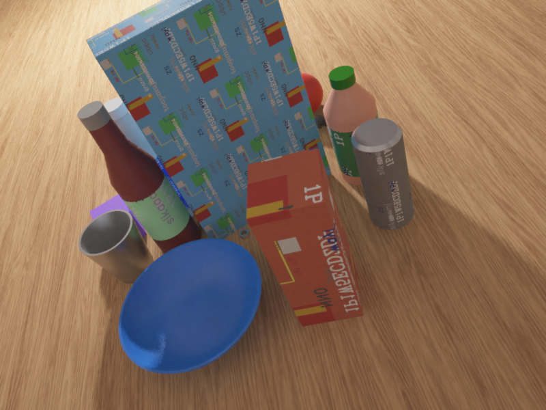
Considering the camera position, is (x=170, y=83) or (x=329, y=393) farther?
(x=170, y=83)

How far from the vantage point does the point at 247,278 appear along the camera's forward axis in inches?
22.63

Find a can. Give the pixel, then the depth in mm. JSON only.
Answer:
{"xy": [383, 172], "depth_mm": 511}

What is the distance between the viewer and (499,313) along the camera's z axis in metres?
0.475

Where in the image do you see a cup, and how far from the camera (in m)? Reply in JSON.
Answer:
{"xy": [122, 254], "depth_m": 0.606}

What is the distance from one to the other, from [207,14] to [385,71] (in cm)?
41.3

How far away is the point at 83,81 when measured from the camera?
1152 millimetres

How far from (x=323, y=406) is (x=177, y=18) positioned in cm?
40.0

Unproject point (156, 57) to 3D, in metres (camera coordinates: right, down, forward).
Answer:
(-0.116, -0.146, 0.482)

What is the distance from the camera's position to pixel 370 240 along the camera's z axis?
582 mm

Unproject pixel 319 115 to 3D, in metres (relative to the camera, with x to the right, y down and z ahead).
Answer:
(0.072, -0.137, 0.748)

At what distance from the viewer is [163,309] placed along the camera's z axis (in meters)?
0.596

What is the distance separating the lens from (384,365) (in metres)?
0.475

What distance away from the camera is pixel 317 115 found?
75.0cm

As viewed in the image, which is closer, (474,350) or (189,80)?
(474,350)

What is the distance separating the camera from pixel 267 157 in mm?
614

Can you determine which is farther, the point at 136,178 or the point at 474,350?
the point at 136,178

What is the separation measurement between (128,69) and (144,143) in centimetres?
15.0

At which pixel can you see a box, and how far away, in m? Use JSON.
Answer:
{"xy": [303, 236], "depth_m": 0.422}

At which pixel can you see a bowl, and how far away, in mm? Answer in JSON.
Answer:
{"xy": [190, 306], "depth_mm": 593}

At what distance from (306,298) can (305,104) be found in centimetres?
24.1
